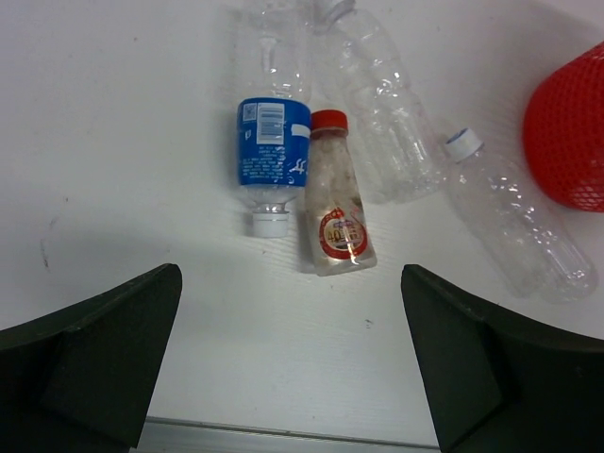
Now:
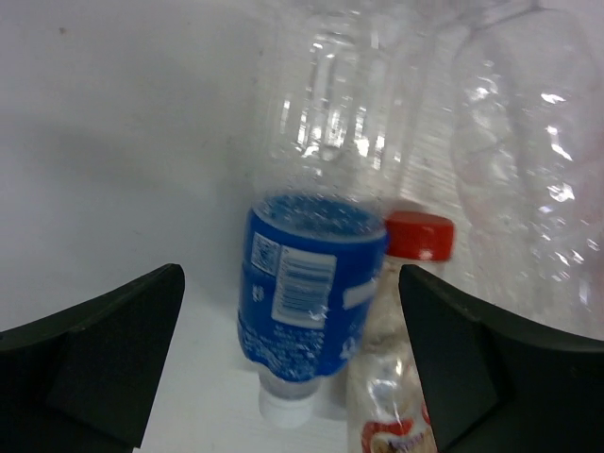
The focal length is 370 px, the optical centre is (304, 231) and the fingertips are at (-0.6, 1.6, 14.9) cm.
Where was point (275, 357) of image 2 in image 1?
[260, 168]
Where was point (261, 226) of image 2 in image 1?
[247, 100]
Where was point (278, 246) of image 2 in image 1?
[256, 104]
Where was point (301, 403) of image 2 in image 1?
[282, 216]
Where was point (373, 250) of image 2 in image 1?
[303, 108]
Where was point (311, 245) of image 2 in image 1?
[271, 100]
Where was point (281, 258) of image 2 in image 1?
[258, 109]
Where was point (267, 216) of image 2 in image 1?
[249, 97]
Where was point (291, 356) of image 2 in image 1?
[269, 163]
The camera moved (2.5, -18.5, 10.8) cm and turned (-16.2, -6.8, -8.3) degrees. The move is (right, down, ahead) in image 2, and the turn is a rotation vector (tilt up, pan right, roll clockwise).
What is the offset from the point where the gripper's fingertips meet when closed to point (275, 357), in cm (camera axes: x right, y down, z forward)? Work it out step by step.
Match in image 1: (260, 168)
Lens distortion: small
Corrected for the turn = (260, 168) rotated by (16.2, 6.8, 8.3) degrees = (321, 49)
Shift in y = 49 - 357 = -308 px
Pixels from centre = 49 - 231 = -182 px
Depth = (focal length * move down - pixels from centre * move ahead) / shift = (370 * (-18.5) - (-182) * 10.8) / (-308) = (-6845 - (-1965.6)) / (-308) = -4879.4 / (-308) = 15.8 cm
Right of the camera = (x - centre x) * depth / focal length = (275 - 304) * 15.8 / 370 = -1.2 cm
Down from the camera = (y - centre y) * depth / focal length = (357 - 231) * 15.8 / 370 = 5.4 cm
Offset = (right, down, depth) - fingertips = (-1.2, 5.4, 15.8) - (-0.6, 1.6, 14.9) = (-0.6, 3.8, 0.9) cm
Between the fingers? no
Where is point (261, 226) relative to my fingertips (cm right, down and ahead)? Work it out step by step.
Match in image 1: (247, 100)
Lens distortion: small
Corrected for the turn = (247, 100) rotated by (16.2, 6.8, 8.3) degrees = (317, -38)
Shift in y = -38 - 226 = -264 px
Pixels from centre = -38 - 231 = -269 px
Depth = (focal length * move down - pixels from centre * move ahead) / shift = (370 * (-18.5) - (-269) * 10.8) / (-264) = (-6845 - (-2905.2)) / (-264) = -3939.8 / (-264) = 14.9 cm
Right of the camera = (x - centre x) * depth / focal length = (261 - 304) * 14.9 / 370 = -1.7 cm
Down from the camera = (y - centre y) * depth / focal length = (226 - 231) * 14.9 / 370 = -0.2 cm
Offset = (right, down, depth) - fingertips = (-1.7, -0.2, 14.9) - (-0.6, 1.6, 14.9) = (-1.1, -1.8, 0.0) cm
Between the fingers? maybe
